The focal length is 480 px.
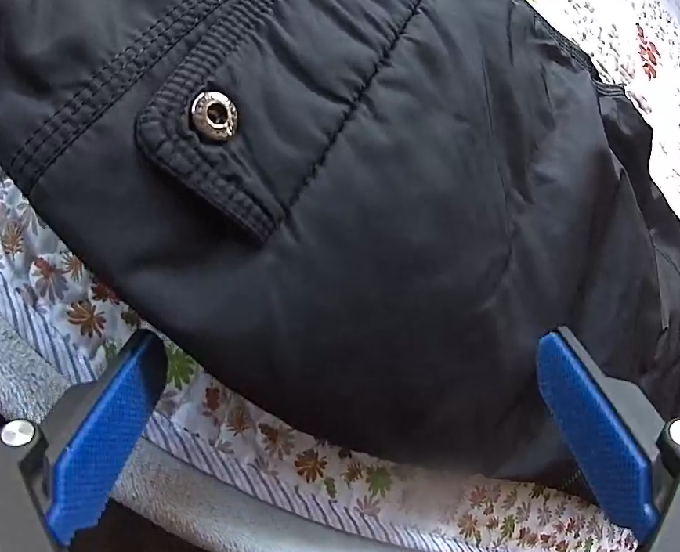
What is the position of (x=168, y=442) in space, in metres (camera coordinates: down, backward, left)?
(0.059, -0.151, 0.058)

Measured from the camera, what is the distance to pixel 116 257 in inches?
3.68

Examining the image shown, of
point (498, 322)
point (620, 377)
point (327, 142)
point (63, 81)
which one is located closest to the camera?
point (63, 81)

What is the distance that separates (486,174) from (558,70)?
102 millimetres

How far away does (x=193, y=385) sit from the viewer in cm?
16.0

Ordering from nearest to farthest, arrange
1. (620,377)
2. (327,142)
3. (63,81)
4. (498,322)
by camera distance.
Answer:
(63,81)
(327,142)
(498,322)
(620,377)

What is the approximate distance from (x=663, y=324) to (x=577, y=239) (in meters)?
0.108

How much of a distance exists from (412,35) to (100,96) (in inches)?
3.85

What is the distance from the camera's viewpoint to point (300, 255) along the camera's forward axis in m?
0.116

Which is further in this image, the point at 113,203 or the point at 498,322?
the point at 498,322

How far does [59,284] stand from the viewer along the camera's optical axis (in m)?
0.135

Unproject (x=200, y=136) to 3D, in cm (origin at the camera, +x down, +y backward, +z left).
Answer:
(-3.0, -10.0, 3.1)

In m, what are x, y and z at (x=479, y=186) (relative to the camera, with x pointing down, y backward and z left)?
(-0.029, -0.154, -0.047)

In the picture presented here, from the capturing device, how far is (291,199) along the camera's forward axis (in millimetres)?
114

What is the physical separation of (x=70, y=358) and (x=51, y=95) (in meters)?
0.081

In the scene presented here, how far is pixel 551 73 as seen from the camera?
20.3 centimetres

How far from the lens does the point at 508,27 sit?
0.558 feet

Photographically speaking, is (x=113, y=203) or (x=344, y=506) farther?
(x=344, y=506)

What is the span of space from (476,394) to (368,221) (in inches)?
3.07

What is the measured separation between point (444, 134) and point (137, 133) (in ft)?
0.306

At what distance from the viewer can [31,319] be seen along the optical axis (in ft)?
0.404

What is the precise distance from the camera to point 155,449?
146 millimetres

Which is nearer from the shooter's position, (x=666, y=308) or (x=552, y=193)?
(x=552, y=193)
